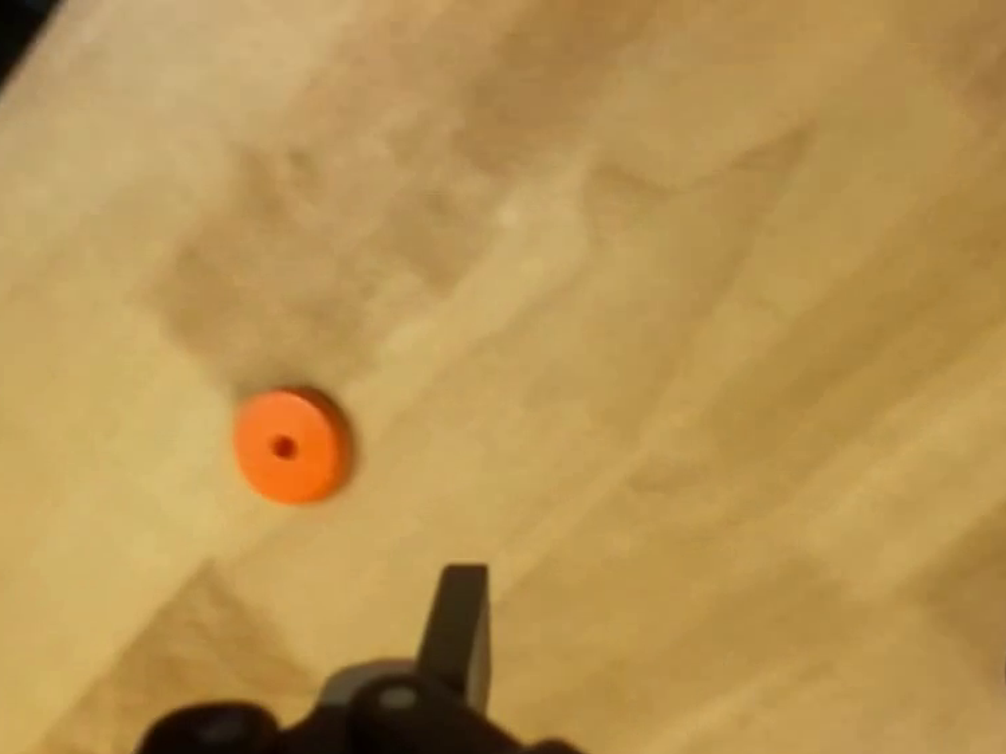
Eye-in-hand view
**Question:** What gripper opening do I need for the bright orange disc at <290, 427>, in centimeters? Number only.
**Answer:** 3.8

